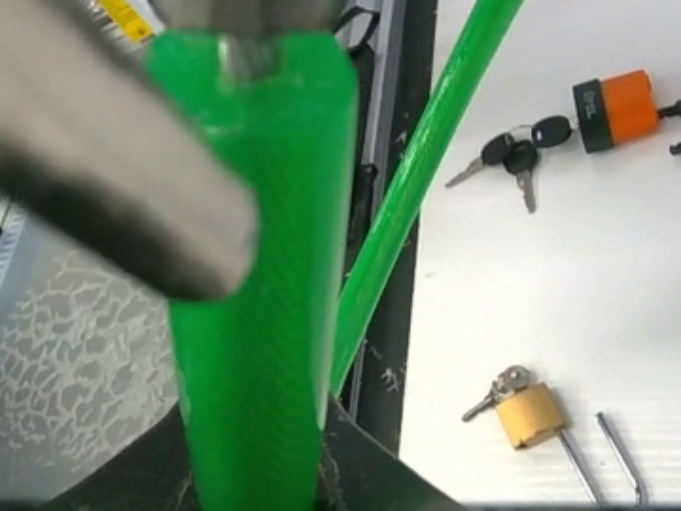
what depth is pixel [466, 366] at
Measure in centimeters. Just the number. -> 44.7
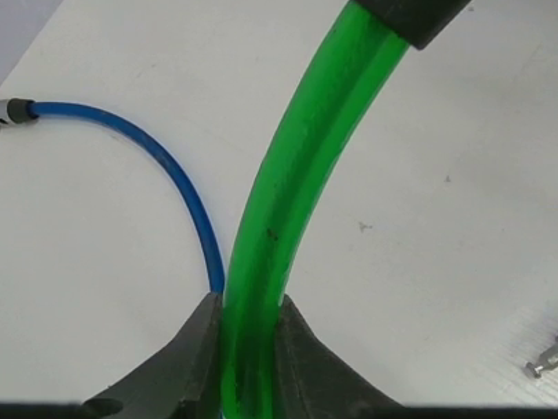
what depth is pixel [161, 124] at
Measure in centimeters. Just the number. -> 45.8
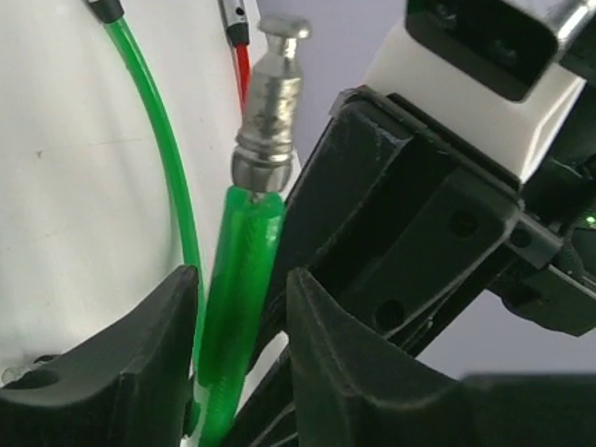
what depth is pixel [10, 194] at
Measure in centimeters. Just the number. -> 27.1
